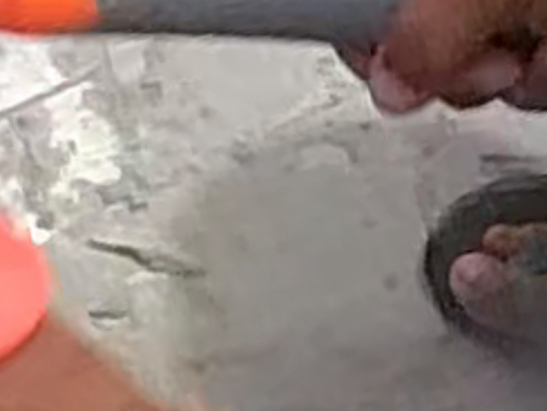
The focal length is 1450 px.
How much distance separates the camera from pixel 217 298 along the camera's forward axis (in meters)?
0.74

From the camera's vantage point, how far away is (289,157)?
30.41 inches

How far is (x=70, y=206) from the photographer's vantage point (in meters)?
0.78

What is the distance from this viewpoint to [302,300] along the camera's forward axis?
2.412ft

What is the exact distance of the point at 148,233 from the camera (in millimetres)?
761

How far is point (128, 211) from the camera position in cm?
77.2

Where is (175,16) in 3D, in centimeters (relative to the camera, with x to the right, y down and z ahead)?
(-3.0, -5.7, 44.6)

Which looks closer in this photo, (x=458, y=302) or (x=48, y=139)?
(x=458, y=302)

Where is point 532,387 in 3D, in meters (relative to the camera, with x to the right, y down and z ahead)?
(0.124, 0.088, 0.695)

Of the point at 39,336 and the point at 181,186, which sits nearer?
the point at 39,336

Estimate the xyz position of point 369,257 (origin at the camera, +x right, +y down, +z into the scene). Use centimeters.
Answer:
(4.9, 2.7, 74.2)

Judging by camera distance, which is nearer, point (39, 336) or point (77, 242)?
point (39, 336)

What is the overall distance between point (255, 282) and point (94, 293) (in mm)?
80

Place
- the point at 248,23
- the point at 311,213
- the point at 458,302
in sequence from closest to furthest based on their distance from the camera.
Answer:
the point at 248,23 → the point at 458,302 → the point at 311,213

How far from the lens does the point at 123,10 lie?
446 mm

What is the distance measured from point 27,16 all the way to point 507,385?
1.125 feet

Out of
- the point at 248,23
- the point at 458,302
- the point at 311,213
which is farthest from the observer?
the point at 311,213

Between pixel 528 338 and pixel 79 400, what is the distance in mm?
280

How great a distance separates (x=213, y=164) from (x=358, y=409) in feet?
0.52

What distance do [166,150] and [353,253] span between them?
0.12 meters

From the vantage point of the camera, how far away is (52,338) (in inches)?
18.52

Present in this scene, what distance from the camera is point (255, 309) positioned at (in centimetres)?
73.4

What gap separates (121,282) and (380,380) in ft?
0.46
